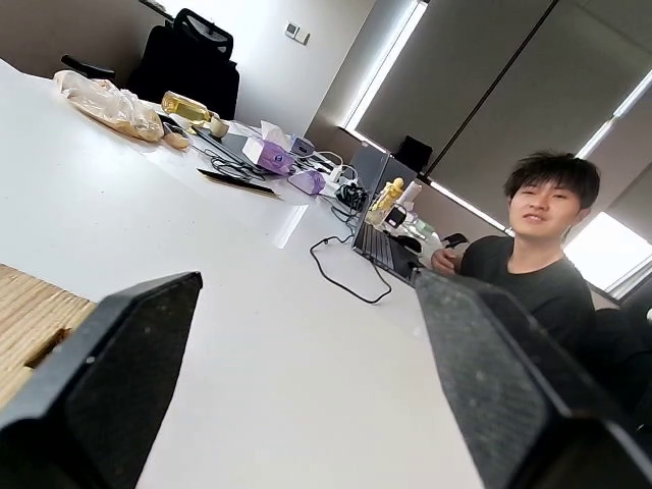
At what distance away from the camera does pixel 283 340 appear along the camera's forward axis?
321 mm

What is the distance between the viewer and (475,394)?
0.07m

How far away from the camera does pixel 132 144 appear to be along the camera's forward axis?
1.661 feet

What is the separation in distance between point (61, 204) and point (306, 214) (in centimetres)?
43.7

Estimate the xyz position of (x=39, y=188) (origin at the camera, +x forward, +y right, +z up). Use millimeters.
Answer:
(313, -286, 74)

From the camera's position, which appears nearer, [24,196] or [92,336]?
[92,336]

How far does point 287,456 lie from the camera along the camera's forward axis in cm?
22.6

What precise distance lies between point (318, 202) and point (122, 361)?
76.5 cm

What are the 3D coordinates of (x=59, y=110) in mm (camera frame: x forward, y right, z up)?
(467, -397, 231)

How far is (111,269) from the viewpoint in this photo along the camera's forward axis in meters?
0.28

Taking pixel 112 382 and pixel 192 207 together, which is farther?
pixel 192 207

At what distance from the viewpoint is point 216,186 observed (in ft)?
1.78

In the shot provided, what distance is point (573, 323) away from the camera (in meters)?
0.71

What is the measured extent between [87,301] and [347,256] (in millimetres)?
437

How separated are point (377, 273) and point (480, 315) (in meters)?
0.56

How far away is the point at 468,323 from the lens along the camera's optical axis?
0.232ft

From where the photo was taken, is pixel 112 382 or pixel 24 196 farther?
pixel 24 196

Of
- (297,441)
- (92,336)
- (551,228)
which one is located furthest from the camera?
(551,228)

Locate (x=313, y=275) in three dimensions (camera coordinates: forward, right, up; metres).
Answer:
(0.462, -0.011, -0.020)

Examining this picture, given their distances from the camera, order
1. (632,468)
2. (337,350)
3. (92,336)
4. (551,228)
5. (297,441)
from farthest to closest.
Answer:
(551,228) → (337,350) → (297,441) → (92,336) → (632,468)

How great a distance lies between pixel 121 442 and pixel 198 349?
21.0 cm

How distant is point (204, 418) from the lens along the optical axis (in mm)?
218

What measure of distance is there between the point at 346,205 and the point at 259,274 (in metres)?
0.58
